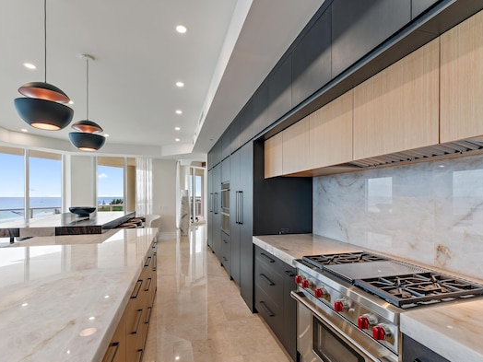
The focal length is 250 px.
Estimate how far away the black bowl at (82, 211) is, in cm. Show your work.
Edge pixels: (68, 209), (96, 209)
Physical size ≈ 38.6 cm
Size in pixels = 96 - 68 = 28 px
Distance = focal length × physical size / size in pixels = 250 × 38.6 / 28 = 344.6 cm
